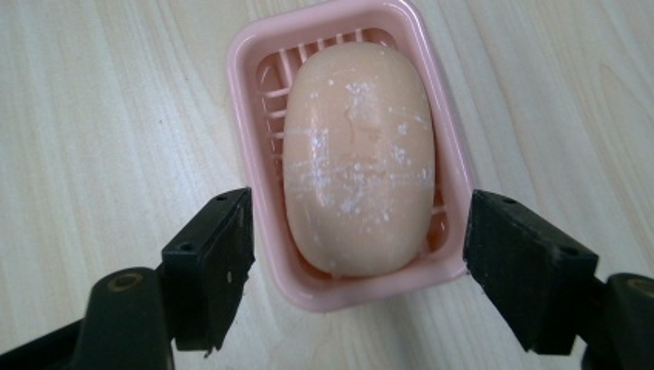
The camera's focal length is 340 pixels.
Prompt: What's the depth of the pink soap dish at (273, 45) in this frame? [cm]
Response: 14.2 cm, roughly.

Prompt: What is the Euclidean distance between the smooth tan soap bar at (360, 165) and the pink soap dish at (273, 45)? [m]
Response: Just about 0.066 m.

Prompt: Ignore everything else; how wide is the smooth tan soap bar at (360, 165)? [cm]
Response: Just about 5.7 cm.

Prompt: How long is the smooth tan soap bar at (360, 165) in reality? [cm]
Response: around 8.8 cm

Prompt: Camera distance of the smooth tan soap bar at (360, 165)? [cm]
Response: Approximately 12.0 cm.

